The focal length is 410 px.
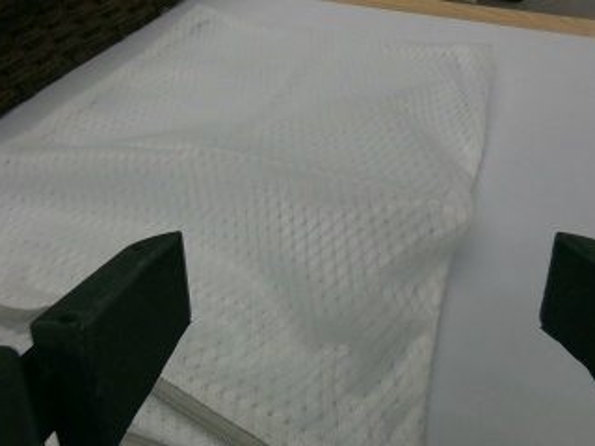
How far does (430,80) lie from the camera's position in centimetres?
27.6

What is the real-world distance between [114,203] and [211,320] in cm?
9.4

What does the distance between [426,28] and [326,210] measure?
238mm

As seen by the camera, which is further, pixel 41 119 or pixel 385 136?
pixel 41 119

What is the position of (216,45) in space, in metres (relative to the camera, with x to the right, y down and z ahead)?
(-0.066, -0.148, 0.341)

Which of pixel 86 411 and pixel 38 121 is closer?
pixel 86 411

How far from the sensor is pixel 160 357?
0.084 m

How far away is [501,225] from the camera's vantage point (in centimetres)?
19.3

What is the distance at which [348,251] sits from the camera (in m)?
0.174

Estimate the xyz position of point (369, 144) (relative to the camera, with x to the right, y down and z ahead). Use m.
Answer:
(0.042, -0.045, 0.230)

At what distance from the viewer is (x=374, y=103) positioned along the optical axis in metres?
0.262

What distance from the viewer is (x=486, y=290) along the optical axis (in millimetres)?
171

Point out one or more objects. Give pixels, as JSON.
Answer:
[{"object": "mesh", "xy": [242, 175]}]

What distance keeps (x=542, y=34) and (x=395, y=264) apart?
28.0cm

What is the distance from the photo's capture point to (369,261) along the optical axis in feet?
0.559

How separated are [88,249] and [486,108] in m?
0.244

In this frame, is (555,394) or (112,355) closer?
(112,355)

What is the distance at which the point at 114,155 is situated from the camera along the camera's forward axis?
0.231 meters
